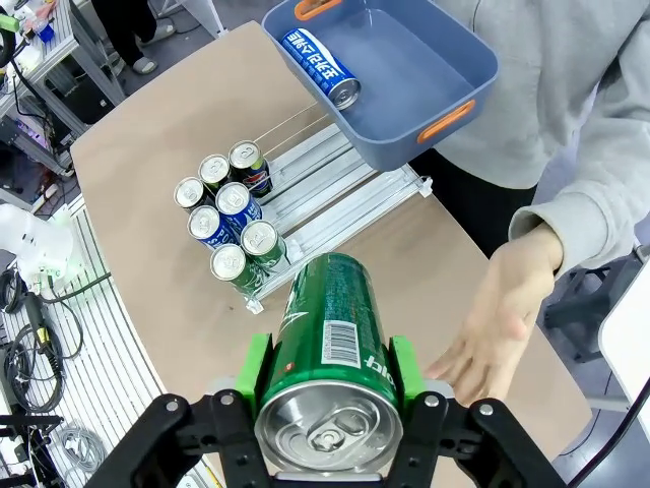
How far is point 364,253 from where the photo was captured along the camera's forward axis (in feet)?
2.027

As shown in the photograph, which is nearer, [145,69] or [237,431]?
[237,431]

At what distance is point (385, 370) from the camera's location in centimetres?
11.3

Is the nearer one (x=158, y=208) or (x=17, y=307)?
(x=158, y=208)

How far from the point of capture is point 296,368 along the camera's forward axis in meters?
0.104

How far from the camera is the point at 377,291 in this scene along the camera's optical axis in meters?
0.598

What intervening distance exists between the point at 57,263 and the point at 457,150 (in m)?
0.969

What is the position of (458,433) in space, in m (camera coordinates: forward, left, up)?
(0.093, -0.039, -0.052)

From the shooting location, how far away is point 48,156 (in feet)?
5.088

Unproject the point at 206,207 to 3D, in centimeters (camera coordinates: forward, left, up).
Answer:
(51.4, 17.2, 6.7)

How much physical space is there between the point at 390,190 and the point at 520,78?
305mm

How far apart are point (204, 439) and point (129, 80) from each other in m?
2.494

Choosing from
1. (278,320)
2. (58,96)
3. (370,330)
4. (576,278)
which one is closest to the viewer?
(370,330)

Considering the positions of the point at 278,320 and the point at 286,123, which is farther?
the point at 286,123

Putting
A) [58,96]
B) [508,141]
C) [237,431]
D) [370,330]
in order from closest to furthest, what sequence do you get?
1. [237,431]
2. [370,330]
3. [508,141]
4. [58,96]

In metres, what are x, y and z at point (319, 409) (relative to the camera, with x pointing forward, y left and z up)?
(0.099, 0.001, -0.045)

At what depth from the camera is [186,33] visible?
2.004m

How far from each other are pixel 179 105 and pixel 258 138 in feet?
0.786

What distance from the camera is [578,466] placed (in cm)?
116.5

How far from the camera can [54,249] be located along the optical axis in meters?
0.756

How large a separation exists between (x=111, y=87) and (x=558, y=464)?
280.6 centimetres

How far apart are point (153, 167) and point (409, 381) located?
2.475 feet

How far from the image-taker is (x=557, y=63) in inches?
13.60
